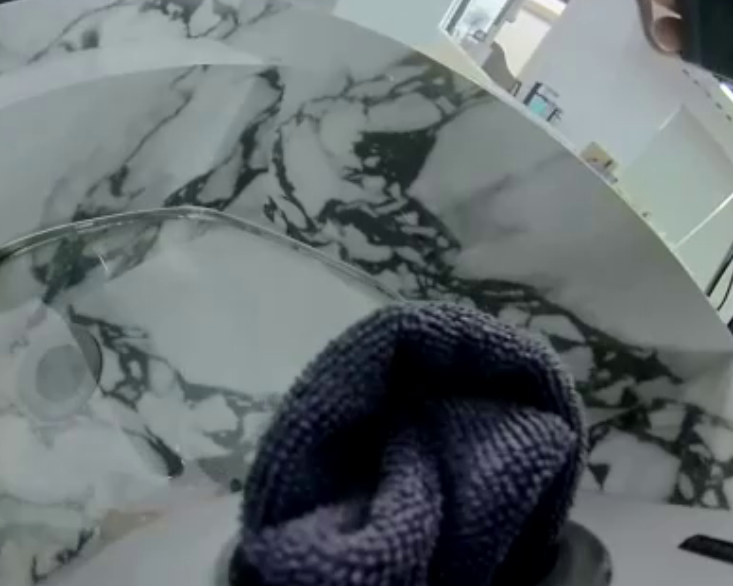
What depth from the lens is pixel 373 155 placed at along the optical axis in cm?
16.3

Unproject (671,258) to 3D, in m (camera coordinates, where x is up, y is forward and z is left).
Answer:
(0.020, 0.085, -0.134)

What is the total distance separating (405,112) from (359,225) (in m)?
0.079

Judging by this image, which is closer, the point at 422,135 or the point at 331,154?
the point at 422,135

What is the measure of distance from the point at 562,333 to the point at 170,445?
222 mm

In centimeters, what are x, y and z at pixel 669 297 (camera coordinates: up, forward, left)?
(0.1, 9.1, -14.2)

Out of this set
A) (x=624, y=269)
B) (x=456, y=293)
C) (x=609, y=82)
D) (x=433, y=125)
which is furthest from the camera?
(x=609, y=82)

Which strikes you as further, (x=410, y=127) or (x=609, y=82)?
(x=609, y=82)

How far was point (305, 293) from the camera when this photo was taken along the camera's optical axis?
21.0 centimetres

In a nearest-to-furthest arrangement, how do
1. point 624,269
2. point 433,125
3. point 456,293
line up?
point 624,269, point 433,125, point 456,293

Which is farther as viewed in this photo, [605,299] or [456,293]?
[456,293]

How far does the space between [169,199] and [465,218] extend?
0.189m

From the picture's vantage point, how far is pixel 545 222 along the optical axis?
0.392ft

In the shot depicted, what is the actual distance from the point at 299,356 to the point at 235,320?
0.049 meters

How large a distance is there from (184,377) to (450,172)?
0.608ft

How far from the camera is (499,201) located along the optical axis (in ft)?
0.425

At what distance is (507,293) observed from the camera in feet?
0.487

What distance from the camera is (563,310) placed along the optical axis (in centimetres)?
13.1

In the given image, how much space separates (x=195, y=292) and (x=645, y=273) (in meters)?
0.262

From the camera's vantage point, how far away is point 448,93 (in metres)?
0.121

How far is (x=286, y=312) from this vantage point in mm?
197

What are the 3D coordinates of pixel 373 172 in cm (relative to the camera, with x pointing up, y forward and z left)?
(7.3, 16.9, -0.3)

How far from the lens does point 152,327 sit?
0.162 m
